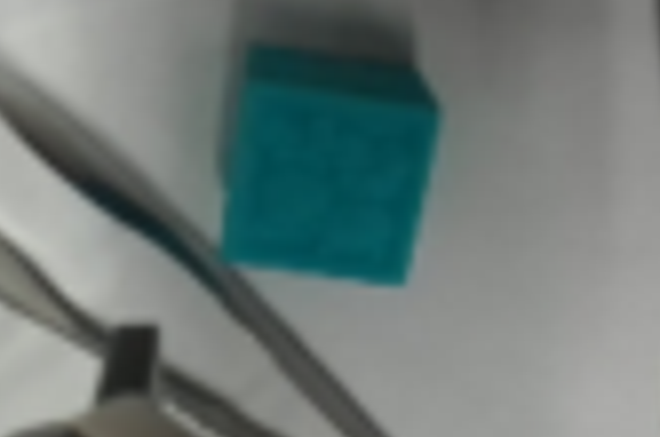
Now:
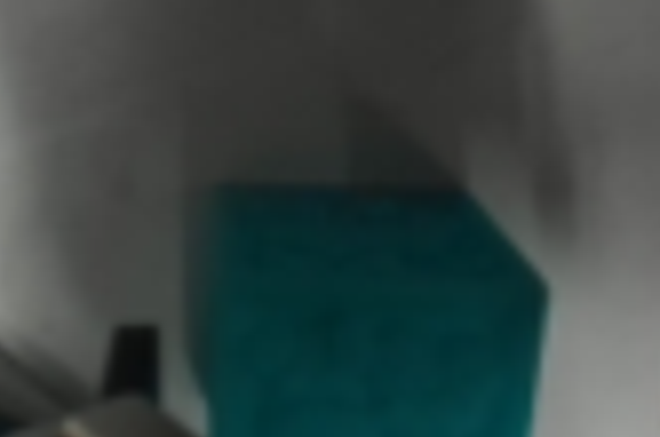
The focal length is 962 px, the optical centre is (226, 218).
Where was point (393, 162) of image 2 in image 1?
[366, 38]
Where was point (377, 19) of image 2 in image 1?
out of view
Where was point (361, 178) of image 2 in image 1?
[344, 47]
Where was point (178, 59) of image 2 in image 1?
out of view
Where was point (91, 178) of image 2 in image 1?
[167, 27]
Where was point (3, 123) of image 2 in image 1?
out of view
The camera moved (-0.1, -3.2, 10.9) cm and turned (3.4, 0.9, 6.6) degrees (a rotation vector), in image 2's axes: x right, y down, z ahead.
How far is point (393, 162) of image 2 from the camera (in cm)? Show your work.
Match in image 1: (366, 38)
Lens distortion: small
Corrected for the turn = (366, 38) rotated by (-3.4, -0.9, -6.6) degrees = (331, 83)
Parallax in y = 83 - 162 = -79 px
Pixels from centre = 83 - 218 = -135 px
Depth = (focal length * move down - pixels from centre * move ahead) / parallax = (962 * (-3.2) - (-135) * 10.9) / (-79) = (-3078.4 - (-1471.5)) / (-79) = -1606.9 / (-79) = 20.3 cm
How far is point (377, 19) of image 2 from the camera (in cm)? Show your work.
Match in image 1: out of view, so can't triangulate
Depth by eye: about 19.6 cm
